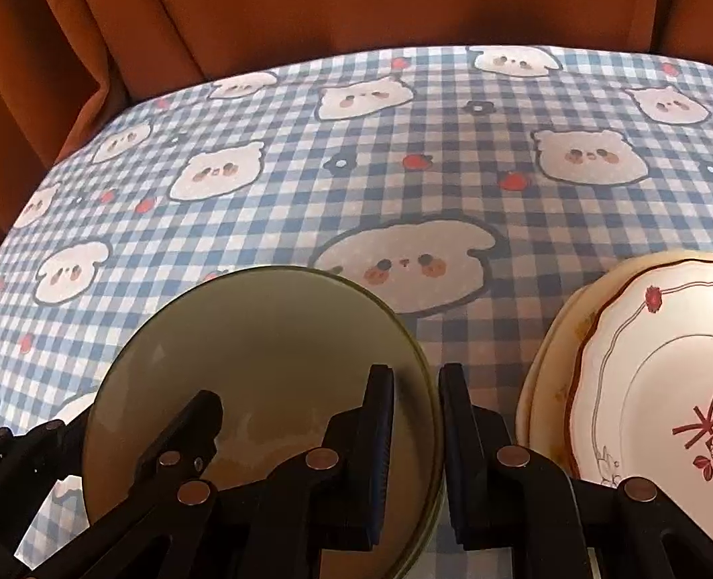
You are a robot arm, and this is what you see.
[INFO] farther object (the point at (465, 365) | the point at (367, 485)): the point at (465, 365)
[INFO] measured depth of the point at (583, 94): 34.2 centimeters
[INFO] measured distance the point at (465, 365) to the point at (583, 94): 32.2 centimeters
[INFO] the point at (308, 435) camera distance: 13.9 centimeters
[INFO] lens-to-point at (597, 107) distance: 32.7 centimeters
[INFO] the point at (178, 180) distance to camera: 37.5 centimeters
[INFO] distance between the point at (178, 180) and the point at (367, 485): 38.1 centimeters
[INFO] the point at (678, 463) camera range: 13.3 centimeters
